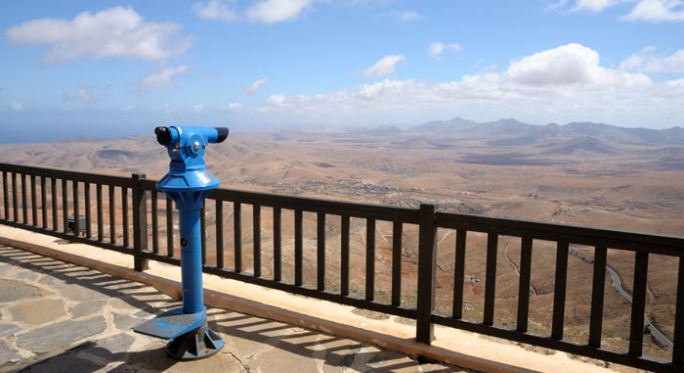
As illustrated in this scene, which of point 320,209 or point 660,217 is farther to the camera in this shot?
point 660,217

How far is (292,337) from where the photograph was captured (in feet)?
12.8

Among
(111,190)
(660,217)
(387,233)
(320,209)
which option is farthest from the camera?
(660,217)

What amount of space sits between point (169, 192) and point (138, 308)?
1.68 m

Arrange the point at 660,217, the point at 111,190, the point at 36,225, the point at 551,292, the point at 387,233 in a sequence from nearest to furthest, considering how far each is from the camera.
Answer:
the point at 111,190 < the point at 36,225 < the point at 551,292 < the point at 387,233 < the point at 660,217

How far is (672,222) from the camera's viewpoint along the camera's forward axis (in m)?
42.2

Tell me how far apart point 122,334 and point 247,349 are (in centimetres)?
103

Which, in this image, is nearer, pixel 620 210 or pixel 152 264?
pixel 152 264

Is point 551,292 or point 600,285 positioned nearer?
point 600,285

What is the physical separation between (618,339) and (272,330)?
7192 mm

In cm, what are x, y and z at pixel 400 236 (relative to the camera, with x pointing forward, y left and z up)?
(378, -44, -38)

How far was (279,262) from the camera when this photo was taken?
14.1 feet

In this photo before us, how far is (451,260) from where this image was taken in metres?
26.5

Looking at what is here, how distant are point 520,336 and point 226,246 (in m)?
22.7

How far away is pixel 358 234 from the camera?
36719mm

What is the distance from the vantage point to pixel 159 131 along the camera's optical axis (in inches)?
123

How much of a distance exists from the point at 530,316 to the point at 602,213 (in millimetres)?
48102

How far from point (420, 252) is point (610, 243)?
1.22 meters

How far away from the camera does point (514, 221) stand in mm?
3295

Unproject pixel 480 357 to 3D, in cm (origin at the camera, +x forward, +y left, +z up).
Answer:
(352, -98, -122)

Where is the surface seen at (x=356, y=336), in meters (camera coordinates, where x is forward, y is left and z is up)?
(3.85, -0.11, -1.16)

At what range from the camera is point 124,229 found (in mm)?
5434

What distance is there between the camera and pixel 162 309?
4359 millimetres
